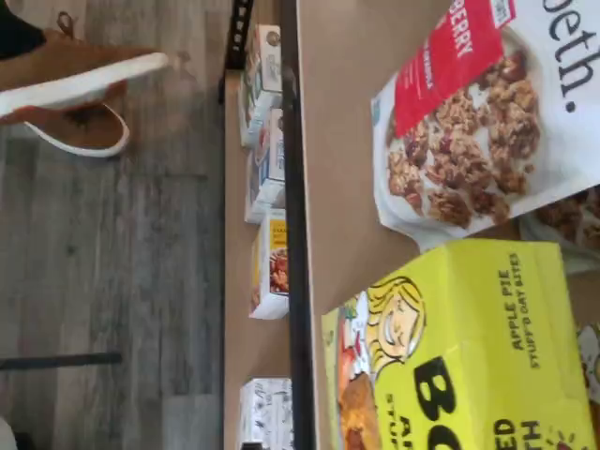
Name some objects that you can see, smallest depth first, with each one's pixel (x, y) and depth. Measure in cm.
yellow snack box: [468, 344], 19.3 cm
white granola bag: [495, 119], 27.5 cm
white granola bag: [573, 222], 34.9 cm
small white food box: [265, 404], 77.2 cm
small white food box: [270, 292], 80.8 cm
small white food box: [266, 179], 87.2 cm
small white food box: [260, 91], 91.1 cm
brown shoe: [65, 72], 94.3 cm
brown shoe: [94, 130], 106.6 cm

